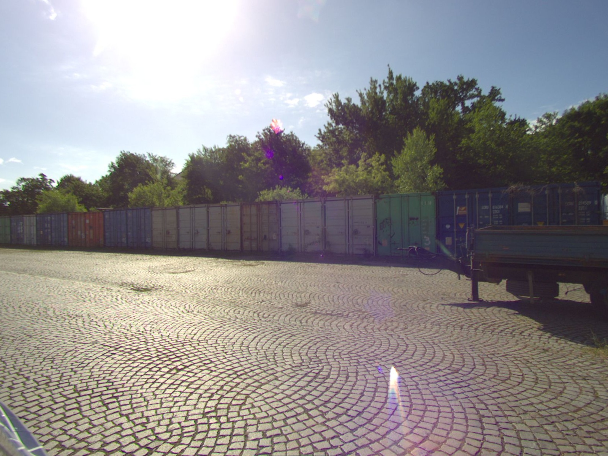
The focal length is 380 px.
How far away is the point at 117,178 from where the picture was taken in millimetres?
57195

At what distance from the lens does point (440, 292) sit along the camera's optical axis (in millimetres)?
8112

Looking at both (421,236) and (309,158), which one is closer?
(421,236)

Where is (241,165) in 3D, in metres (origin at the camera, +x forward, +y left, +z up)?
(48.09, 8.00, 7.70)

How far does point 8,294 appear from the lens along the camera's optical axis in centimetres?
888

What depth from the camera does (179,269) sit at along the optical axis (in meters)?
13.7

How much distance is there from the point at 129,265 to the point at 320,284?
9643 millimetres

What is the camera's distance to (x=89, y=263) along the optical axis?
16429 mm

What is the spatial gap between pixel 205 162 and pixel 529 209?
43768 mm

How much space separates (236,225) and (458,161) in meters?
26.9

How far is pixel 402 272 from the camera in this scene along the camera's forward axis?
11087mm

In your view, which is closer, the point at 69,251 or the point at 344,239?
the point at 344,239

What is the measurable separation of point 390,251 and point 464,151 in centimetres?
2857

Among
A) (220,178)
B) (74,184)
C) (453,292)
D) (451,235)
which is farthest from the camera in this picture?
(74,184)

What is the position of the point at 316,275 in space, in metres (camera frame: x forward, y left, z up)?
(11.02, -0.38, -1.35)

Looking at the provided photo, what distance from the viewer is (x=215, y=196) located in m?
50.8

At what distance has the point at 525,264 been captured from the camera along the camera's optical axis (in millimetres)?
7401

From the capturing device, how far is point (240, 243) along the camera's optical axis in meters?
19.4

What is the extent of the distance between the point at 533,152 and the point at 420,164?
735 inches

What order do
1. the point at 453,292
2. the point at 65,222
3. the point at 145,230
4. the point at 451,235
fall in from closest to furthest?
the point at 453,292
the point at 451,235
the point at 145,230
the point at 65,222

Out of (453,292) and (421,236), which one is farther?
(421,236)

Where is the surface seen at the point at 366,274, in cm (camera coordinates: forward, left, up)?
(1092, -182, -131)

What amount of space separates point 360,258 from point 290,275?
15.3 ft
